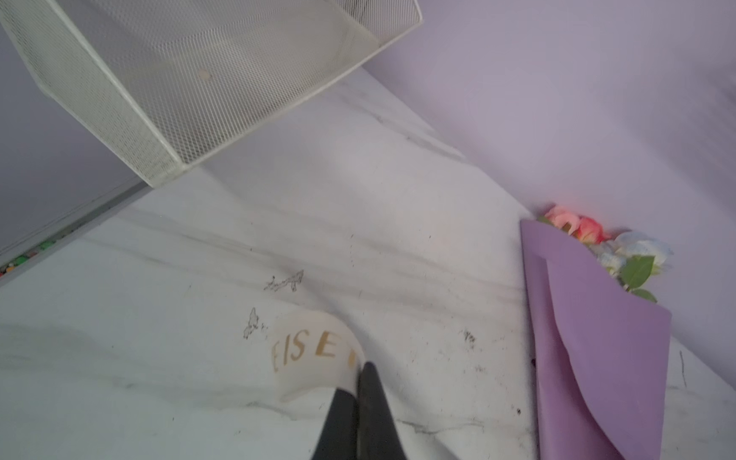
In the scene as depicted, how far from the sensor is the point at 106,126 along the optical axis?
0.511ft

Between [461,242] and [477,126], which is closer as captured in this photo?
[461,242]

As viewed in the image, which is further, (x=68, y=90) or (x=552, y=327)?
(x=552, y=327)

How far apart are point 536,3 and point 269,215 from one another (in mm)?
464

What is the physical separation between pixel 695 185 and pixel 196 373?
2.304 ft

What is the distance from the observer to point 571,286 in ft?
1.429

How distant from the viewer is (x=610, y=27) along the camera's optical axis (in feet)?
1.249

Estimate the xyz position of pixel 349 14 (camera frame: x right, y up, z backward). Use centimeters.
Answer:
(-2.4, 25.7, -35.2)

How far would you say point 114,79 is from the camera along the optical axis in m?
0.124

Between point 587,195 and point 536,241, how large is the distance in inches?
5.72

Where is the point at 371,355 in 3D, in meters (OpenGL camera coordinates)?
(0.004, -0.131, -0.328)

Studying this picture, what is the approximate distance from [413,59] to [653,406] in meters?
0.640

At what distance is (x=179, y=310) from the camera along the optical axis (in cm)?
27.2

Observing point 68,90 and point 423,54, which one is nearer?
point 68,90

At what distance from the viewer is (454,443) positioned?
324mm

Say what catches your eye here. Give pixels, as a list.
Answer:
- ribbon [310, 353]

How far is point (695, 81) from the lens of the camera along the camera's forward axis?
375 millimetres

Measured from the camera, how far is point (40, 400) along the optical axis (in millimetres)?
213
